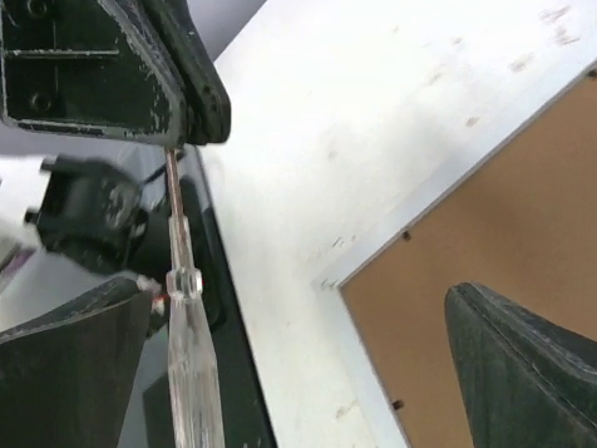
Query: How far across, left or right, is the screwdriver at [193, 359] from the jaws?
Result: 28 mm to the left
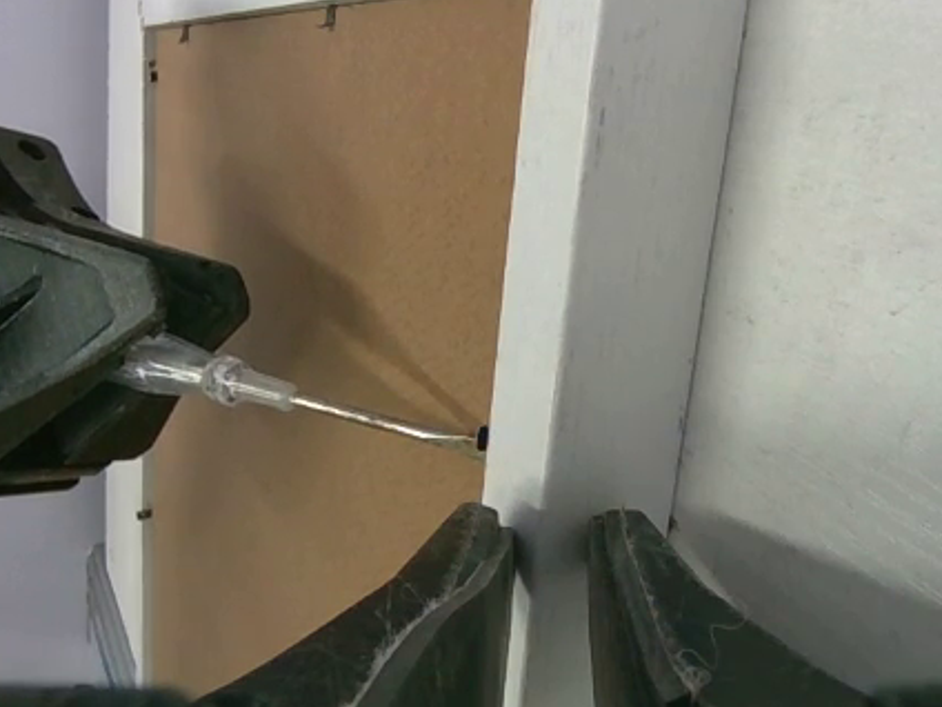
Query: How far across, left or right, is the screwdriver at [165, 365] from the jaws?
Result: 84 mm to the left
